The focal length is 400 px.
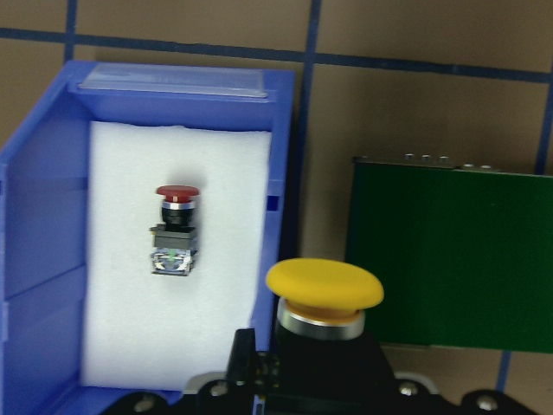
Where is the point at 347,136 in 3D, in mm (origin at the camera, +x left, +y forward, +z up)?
(-70, 397, 70)

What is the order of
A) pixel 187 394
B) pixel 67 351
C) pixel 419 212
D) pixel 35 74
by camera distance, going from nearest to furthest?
pixel 187 394
pixel 419 212
pixel 67 351
pixel 35 74

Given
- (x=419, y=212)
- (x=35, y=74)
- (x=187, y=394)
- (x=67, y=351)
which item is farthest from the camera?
(x=35, y=74)

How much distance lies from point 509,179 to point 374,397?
0.285 m

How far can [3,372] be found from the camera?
28.7 centimetres

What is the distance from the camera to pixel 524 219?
334 millimetres

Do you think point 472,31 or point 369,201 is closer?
point 369,201

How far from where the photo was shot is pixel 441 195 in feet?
1.093

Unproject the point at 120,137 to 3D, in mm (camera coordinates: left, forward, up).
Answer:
(146, 377, 66)

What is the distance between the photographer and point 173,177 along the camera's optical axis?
0.380m

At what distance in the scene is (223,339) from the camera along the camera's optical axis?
1.285 feet

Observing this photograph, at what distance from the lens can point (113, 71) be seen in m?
0.348

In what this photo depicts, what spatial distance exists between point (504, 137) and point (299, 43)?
221mm

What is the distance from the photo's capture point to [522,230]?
33.5cm

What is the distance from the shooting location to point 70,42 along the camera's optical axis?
1.299ft

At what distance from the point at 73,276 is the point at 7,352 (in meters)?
0.090

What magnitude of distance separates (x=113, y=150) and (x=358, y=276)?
30.0cm

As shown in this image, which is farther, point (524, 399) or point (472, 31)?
point (524, 399)

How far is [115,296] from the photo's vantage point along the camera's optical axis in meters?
0.391

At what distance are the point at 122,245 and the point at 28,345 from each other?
0.113m

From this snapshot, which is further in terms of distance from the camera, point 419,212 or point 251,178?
point 251,178

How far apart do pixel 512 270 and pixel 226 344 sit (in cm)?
26.7

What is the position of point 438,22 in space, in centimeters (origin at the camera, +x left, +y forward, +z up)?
(-15.5, 38.4, 17.8)
